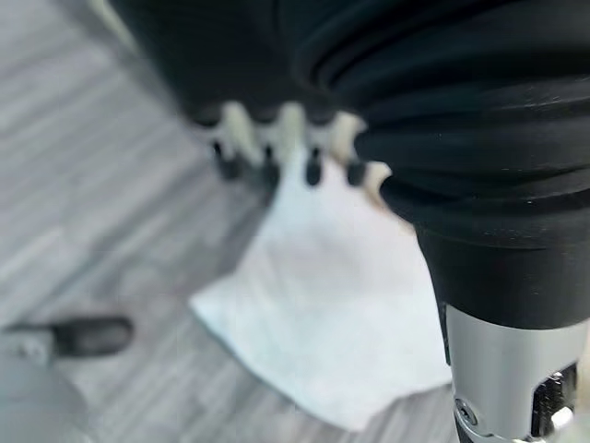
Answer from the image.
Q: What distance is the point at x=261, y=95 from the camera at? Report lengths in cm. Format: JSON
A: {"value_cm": 11.9}
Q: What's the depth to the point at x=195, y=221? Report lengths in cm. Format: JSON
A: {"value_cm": 63.5}
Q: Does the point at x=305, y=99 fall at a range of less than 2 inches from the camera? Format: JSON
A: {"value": false}
